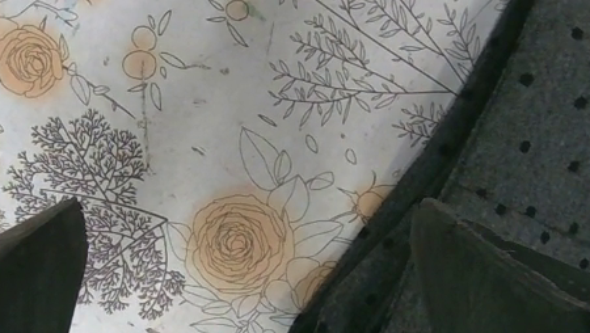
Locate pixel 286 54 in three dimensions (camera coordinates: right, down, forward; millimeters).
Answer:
(-4, -42, 211)

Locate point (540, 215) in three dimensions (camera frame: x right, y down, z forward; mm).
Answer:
(83, 17, 201)

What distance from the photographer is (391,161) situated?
21.8 cm

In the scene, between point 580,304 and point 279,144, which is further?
point 279,144

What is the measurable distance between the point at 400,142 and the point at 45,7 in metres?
0.14

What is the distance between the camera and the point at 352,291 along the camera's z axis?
0.675 feet

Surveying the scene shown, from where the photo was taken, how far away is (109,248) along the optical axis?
0.703 feet

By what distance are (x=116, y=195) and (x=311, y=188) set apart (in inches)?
2.93

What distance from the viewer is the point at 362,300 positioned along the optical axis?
0.20m

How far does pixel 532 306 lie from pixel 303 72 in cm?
14.0

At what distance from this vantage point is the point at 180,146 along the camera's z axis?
21.2cm

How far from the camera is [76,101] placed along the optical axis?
0.682 feet

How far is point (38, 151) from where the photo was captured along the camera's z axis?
209 mm

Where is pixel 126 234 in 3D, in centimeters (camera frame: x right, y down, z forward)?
(-6.5, 2.6, 21.4)

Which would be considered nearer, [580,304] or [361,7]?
[580,304]

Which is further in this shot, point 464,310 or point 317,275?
point 317,275

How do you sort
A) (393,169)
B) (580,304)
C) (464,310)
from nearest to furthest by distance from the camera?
1. (580,304)
2. (464,310)
3. (393,169)

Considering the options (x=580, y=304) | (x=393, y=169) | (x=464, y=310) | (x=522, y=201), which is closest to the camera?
(x=580, y=304)

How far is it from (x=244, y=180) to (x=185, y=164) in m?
0.02

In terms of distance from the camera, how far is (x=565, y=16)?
189 mm

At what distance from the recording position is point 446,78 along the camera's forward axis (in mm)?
216

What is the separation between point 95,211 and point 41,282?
0.327ft

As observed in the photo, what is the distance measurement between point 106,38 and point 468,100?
13.5 cm
